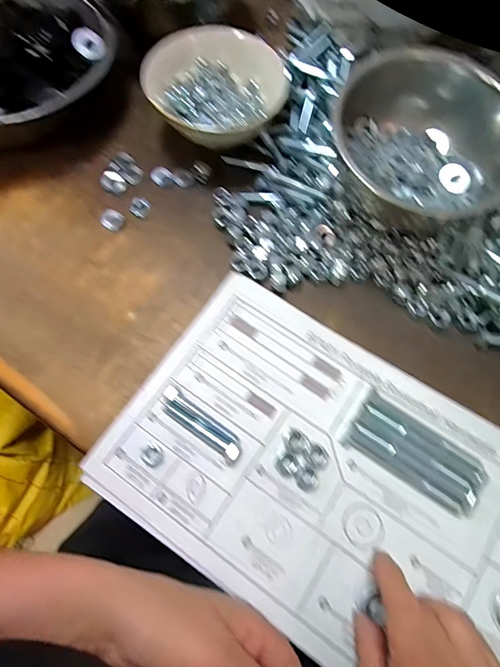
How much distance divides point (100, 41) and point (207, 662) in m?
0.60

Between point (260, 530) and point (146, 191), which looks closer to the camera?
point (260, 530)

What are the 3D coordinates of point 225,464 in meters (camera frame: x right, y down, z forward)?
(-0.020, 0.109, 0.336)

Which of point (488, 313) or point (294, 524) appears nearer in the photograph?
point (294, 524)

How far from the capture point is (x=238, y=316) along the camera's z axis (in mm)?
388

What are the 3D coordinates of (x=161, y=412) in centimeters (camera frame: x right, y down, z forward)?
(-7.7, 6.8, 35.2)

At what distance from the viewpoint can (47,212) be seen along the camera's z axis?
0.43 m

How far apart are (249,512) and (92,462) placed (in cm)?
13.4

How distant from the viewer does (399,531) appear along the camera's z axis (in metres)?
0.32

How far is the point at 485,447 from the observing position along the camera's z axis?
34.7 centimetres

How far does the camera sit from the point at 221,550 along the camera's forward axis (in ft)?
1.03

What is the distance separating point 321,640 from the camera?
0.29 m

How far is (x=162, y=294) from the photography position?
0.41 meters

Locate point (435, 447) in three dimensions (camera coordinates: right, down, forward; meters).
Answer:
(0.154, 0.094, 0.335)

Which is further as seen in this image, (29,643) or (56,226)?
(56,226)

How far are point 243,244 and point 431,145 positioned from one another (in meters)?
0.22

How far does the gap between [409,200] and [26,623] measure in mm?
426

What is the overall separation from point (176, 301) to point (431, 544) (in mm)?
305

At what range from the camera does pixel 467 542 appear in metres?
0.32

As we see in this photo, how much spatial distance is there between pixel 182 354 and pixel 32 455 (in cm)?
69.8

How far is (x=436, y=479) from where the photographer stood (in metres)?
0.33

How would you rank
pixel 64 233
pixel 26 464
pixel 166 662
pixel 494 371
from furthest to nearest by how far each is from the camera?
pixel 26 464 > pixel 64 233 > pixel 494 371 > pixel 166 662

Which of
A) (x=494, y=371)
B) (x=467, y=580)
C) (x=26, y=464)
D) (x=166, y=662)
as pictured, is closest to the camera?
(x=166, y=662)
